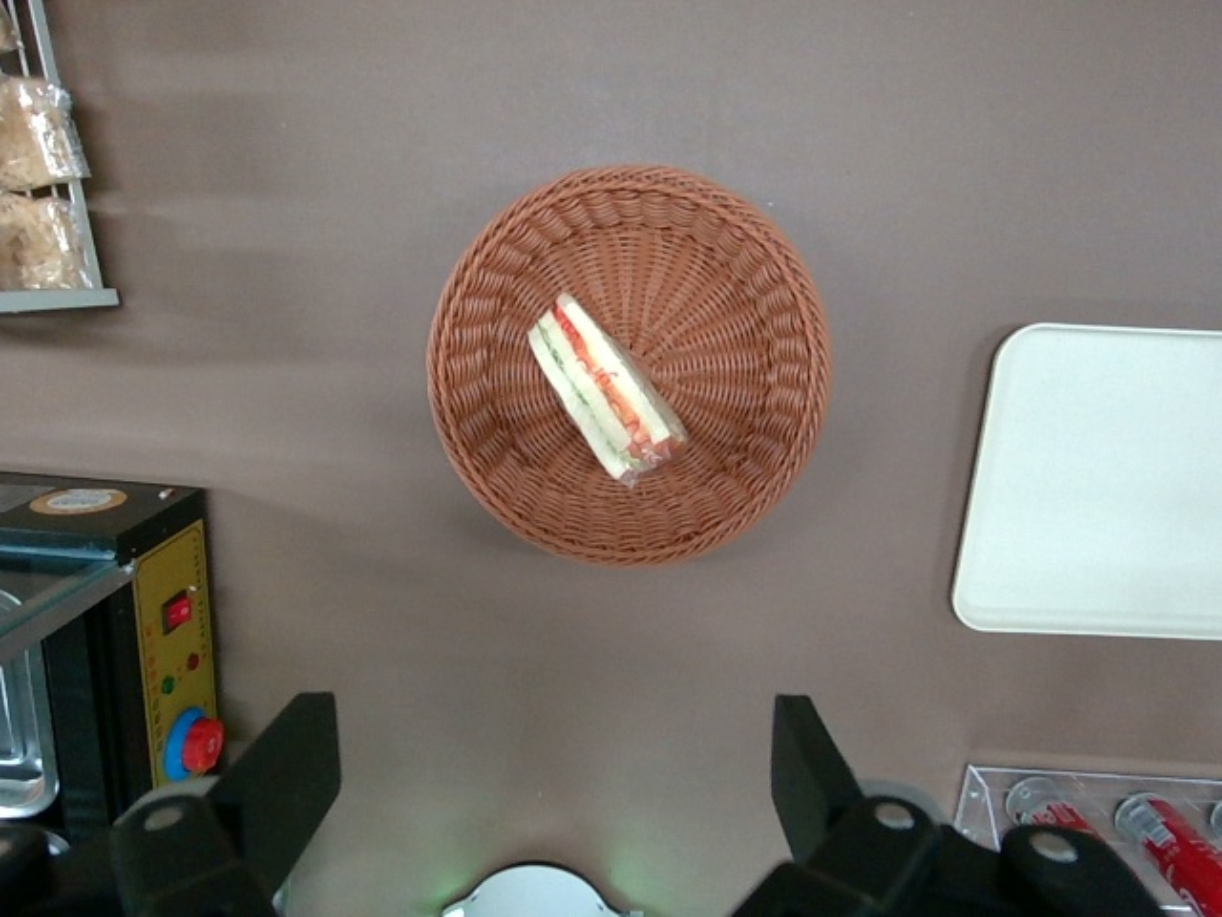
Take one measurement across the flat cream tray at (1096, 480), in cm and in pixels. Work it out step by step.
Actual size ≈ 27.0 cm
Opposite edges: (1085, 636), (1097, 326)
Apparent size = sqrt((1097 - 1085)^2 + (636 - 326)^2) = 310 px
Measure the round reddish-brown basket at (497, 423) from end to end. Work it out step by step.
Actual size ≈ 29.2 cm
Opposite edges: (426, 365), (831, 365)
Apparent size = 831 - 426 = 405 px
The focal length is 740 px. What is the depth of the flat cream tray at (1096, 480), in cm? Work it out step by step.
Distance from the camera = focal length * actual size / apparent size = 740 * 27.0 / 310 = 64.5 cm
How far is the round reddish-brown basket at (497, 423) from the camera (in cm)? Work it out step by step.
Distance from the camera = focal length * actual size / apparent size = 740 * 29.2 / 405 = 53.4 cm
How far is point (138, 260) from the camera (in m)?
0.571
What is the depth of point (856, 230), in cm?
56.2
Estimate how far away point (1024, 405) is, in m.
0.597
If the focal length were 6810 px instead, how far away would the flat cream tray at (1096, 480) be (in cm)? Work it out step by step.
Distance from the camera = focal length * actual size / apparent size = 6810 * 27.0 / 310 = 593.1 cm
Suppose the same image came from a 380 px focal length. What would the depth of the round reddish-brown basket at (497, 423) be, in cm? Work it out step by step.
Distance from the camera = focal length * actual size / apparent size = 380 * 29.2 / 405 = 27.4 cm
